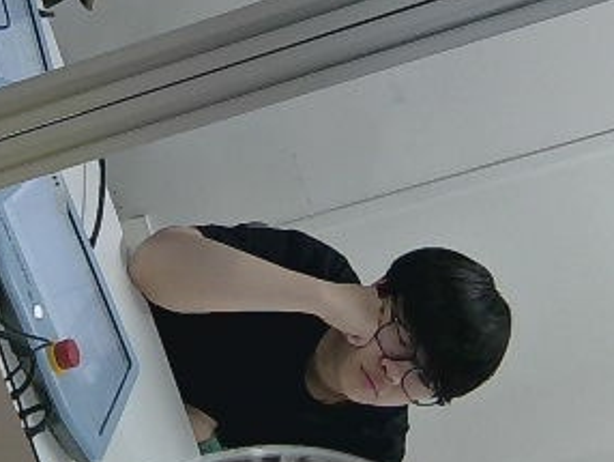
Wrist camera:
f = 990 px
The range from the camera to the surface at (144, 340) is four feet.
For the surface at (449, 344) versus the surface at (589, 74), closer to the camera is the surface at (449, 344).
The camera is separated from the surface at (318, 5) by two feet.
